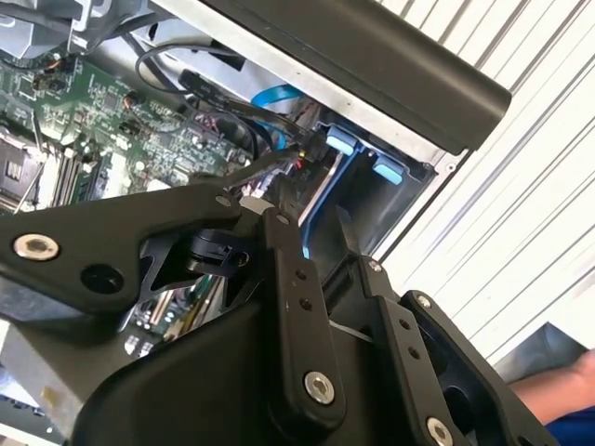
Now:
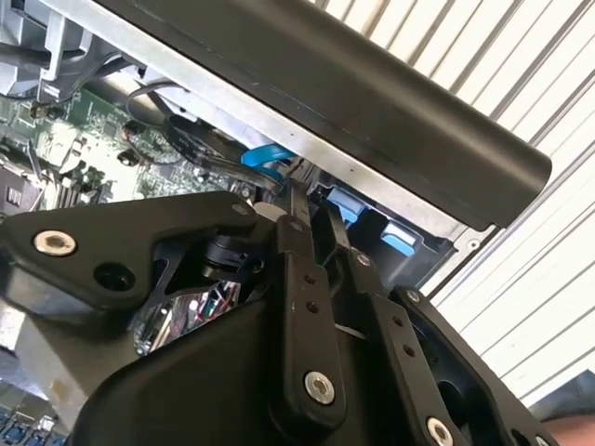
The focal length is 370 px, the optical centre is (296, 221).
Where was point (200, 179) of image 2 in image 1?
[199, 146]
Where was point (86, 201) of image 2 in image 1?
[88, 171]
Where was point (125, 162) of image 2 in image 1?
[127, 131]
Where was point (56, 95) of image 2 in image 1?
[84, 46]
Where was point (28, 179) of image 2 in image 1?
[28, 153]
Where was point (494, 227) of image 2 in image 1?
[467, 150]
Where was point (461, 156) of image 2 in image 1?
[439, 88]
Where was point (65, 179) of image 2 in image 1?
[67, 150]
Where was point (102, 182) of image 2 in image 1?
[102, 154]
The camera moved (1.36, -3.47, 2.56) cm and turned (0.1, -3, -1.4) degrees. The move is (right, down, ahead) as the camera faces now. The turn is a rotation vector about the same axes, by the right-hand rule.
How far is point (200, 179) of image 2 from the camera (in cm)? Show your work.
Match in image 1: (199, 146)
Lens distortion: small
With the camera's turn undone = (199, 146) rotated by (-0.1, 3, 1.4) degrees = (221, 145)
Parallax in y = 145 − 179 = -34 px
Pixels from centre = 145 − 221 = -76 px
Depth = (focal length × move down − pixels from centre × move ahead) / parallax = (370 × (-3.47) − (-76) × 2.56) / (-34) = (-1283.9 − (-194.56)) / (-34) = -1089.34 / (-34) = 32.0 cm
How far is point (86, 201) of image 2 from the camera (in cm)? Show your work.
Match in image 1: (88, 171)
Lens distortion: small
With the camera's turn undone = (88, 171) rotated by (-0.1, 3, 1.4) degrees = (114, 168)
Parallax in y = 168 − 201 = -33 px
Pixels from centre = 168 − 221 = -53 px
Depth = (focal length × move down − pixels from centre × move ahead) / parallax = (370 × (-3.47) − (-53) × 2.56) / (-33) = (-1283.9 − (-135.68)) / (-33) = -1148.22 / (-33) = 34.8 cm
